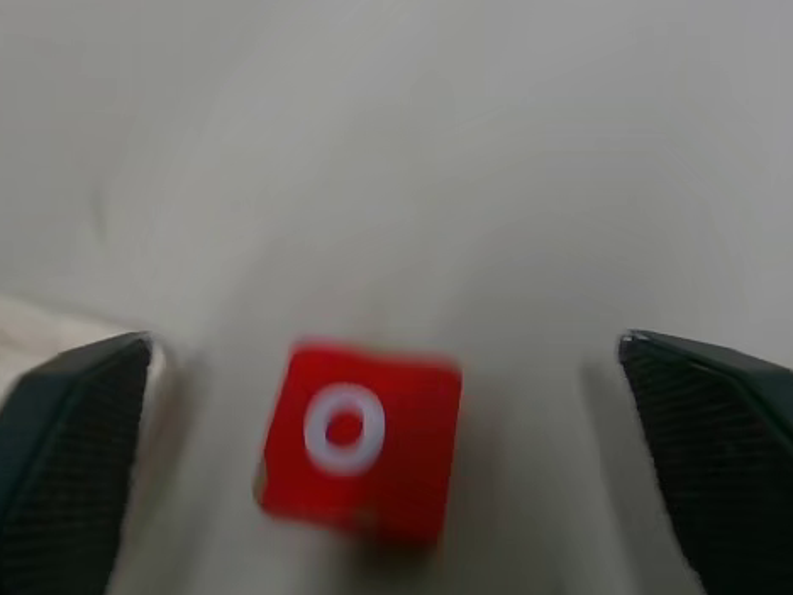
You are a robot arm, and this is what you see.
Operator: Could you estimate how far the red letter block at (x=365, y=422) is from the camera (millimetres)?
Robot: 113 mm
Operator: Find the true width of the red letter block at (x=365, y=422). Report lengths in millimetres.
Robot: 31 mm
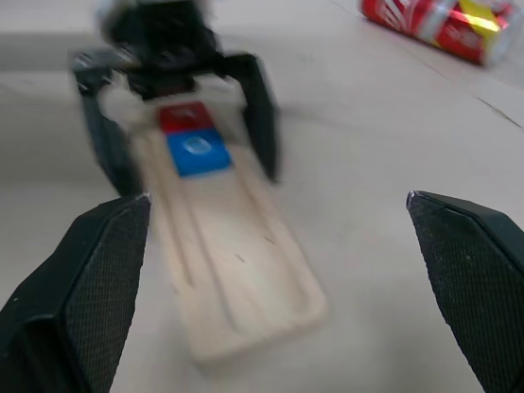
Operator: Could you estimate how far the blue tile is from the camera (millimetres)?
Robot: 211 mm
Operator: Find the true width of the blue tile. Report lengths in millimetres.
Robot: 30 mm
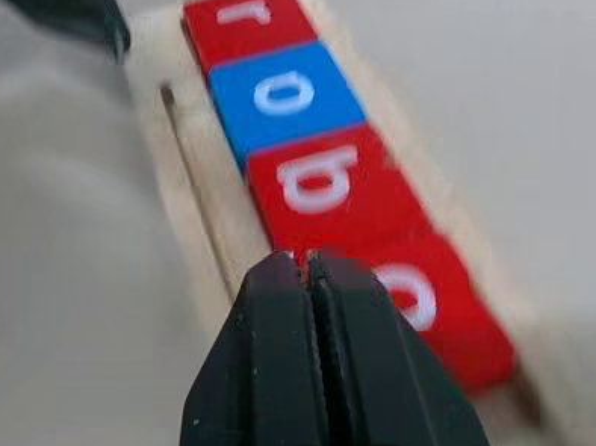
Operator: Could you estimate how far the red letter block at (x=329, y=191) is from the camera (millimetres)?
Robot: 125 mm
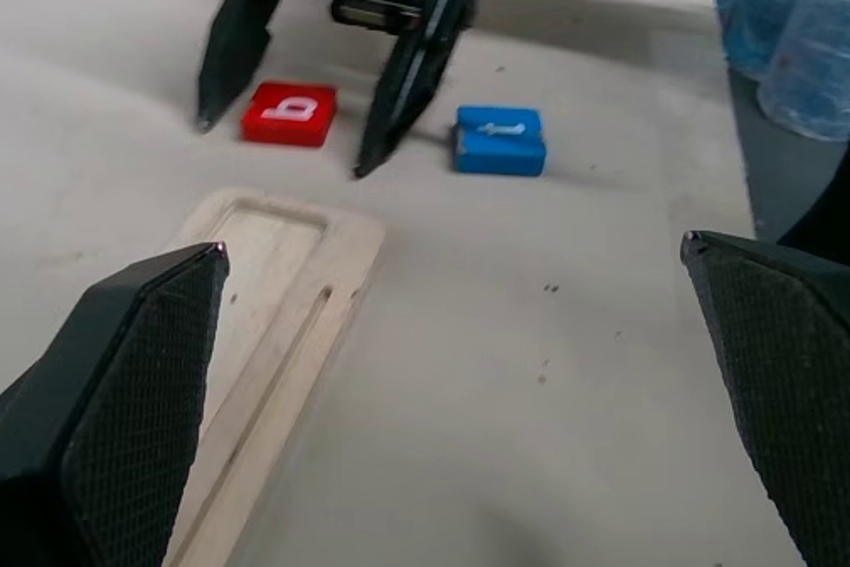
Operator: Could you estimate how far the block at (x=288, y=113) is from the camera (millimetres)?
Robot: 245 mm
